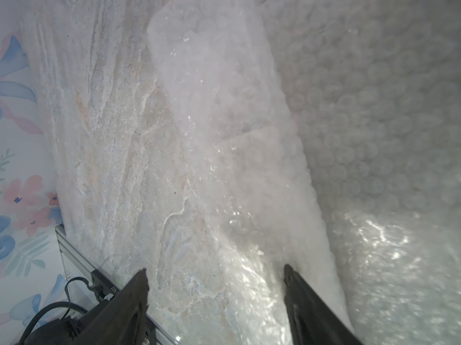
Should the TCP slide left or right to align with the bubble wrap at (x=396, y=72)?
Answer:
Right.
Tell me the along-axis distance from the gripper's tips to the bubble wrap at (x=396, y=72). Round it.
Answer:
2 in.
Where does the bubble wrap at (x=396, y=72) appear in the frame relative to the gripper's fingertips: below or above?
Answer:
Above.
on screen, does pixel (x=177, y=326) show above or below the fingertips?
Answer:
Below.
